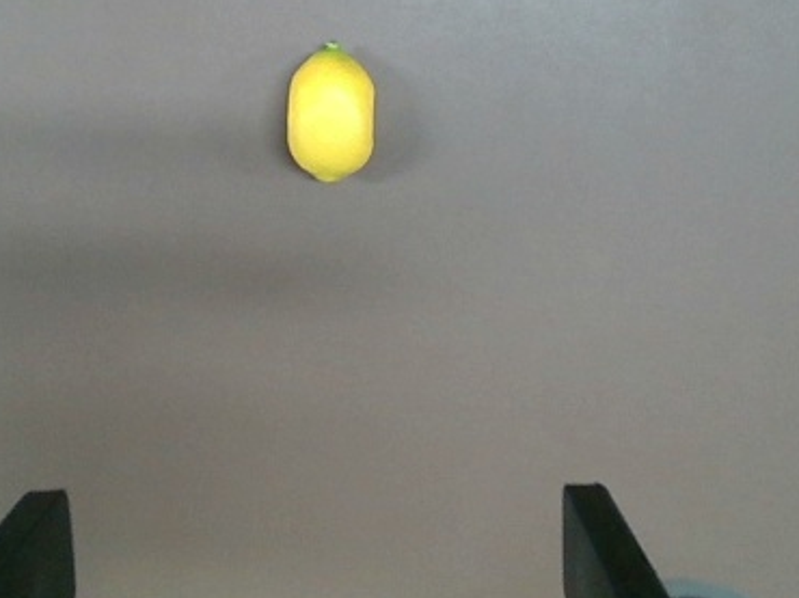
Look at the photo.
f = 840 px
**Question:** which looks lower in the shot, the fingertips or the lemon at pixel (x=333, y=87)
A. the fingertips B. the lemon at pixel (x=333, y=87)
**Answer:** A

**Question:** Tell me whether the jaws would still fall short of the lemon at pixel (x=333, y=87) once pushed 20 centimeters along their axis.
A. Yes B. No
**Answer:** A

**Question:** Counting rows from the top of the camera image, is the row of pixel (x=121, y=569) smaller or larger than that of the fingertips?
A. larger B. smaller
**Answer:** A

